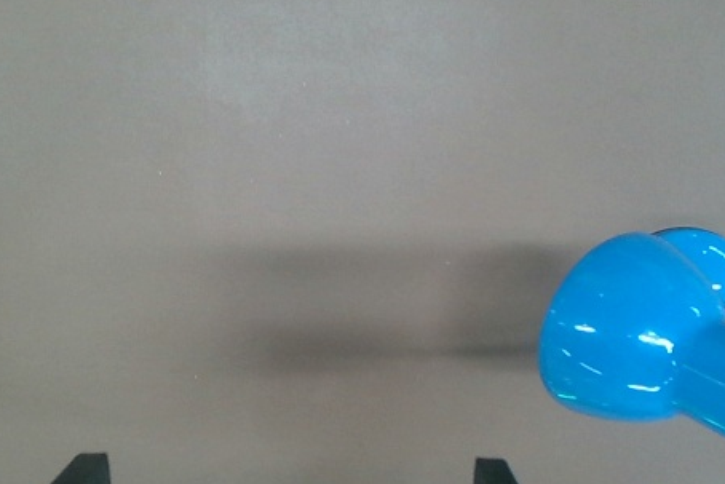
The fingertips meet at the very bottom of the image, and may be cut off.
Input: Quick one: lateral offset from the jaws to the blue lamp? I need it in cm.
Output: Roughly 17.7 centimetres to the right for the blue lamp.
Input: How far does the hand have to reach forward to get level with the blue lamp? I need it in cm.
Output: The blue lamp: 15.9 centimetres.
